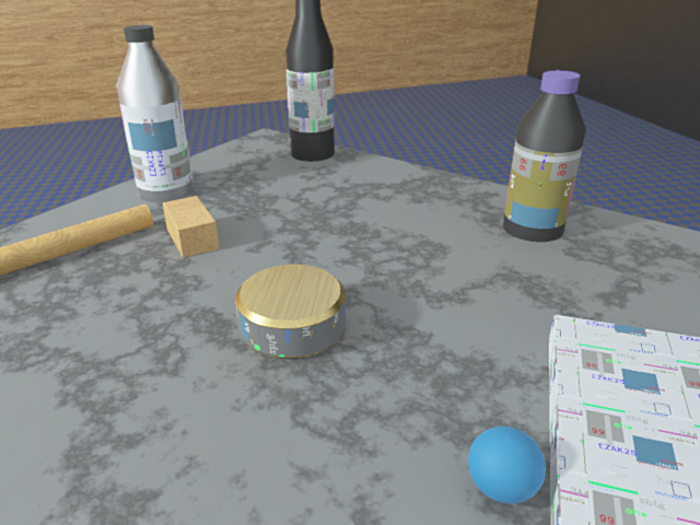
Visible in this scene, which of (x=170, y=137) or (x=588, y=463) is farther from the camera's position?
(x=170, y=137)

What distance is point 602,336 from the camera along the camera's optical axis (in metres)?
0.417

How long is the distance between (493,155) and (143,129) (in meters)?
2.446

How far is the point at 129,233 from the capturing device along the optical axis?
0.587 metres

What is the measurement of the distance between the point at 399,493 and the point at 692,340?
236 mm

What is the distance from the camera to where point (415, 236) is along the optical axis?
23.18 inches

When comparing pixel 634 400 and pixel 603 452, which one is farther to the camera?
pixel 634 400

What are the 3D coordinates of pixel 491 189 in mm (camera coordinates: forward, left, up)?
(688, -164, 85)

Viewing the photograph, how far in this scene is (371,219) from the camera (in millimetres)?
623

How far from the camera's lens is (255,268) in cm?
53.5

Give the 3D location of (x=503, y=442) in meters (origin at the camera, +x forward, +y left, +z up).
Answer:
(0.311, -0.080, -0.094)

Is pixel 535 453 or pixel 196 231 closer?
pixel 535 453

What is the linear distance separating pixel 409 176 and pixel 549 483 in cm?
45.2

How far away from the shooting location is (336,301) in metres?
0.429

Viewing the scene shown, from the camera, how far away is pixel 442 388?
0.402 meters

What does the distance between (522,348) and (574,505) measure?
0.153 metres

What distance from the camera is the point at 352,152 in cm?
79.7

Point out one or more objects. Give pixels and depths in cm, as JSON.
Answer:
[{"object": "bottle", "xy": [153, 120], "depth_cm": 61.2}, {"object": "ball", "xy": [506, 465], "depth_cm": 30.5}, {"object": "box", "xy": [190, 226], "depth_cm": 54.0}]
